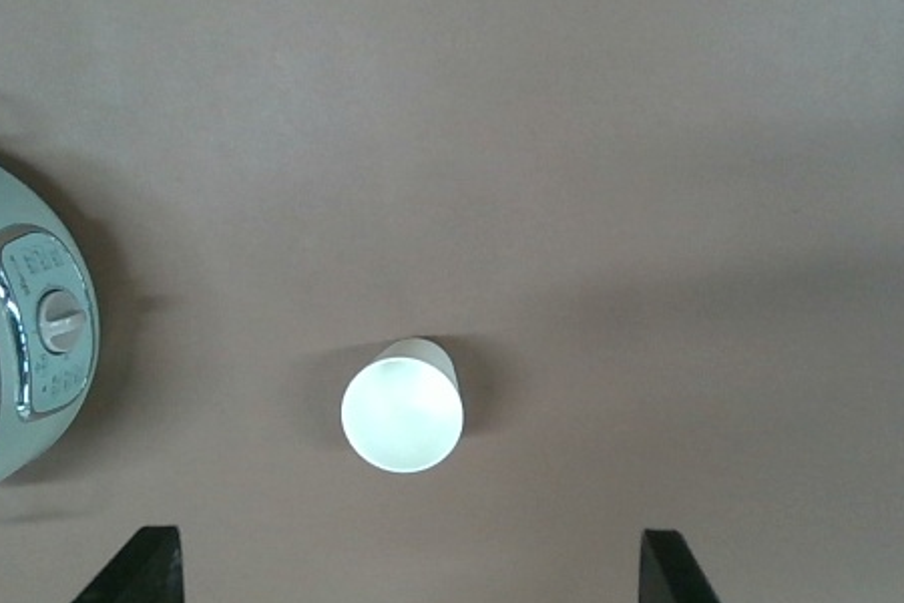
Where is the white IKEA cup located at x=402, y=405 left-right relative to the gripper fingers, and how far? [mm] 26 millimetres to the left
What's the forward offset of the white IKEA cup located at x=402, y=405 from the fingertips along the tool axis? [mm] 316 millimetres
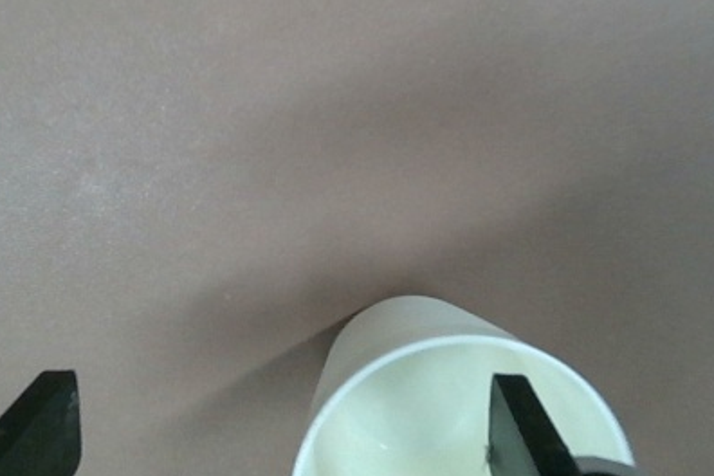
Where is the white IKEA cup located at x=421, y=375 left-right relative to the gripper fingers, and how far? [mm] 41 millimetres to the right
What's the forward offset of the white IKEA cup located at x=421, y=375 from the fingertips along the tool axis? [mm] 66 millimetres
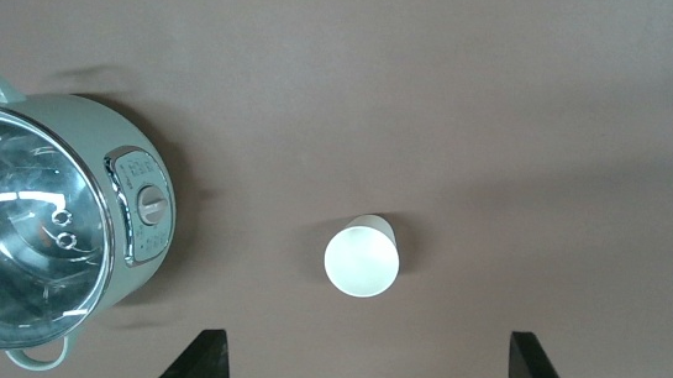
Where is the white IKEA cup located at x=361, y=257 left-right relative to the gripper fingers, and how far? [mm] 28 millimetres to the left
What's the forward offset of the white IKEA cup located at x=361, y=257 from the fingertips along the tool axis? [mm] 312 millimetres
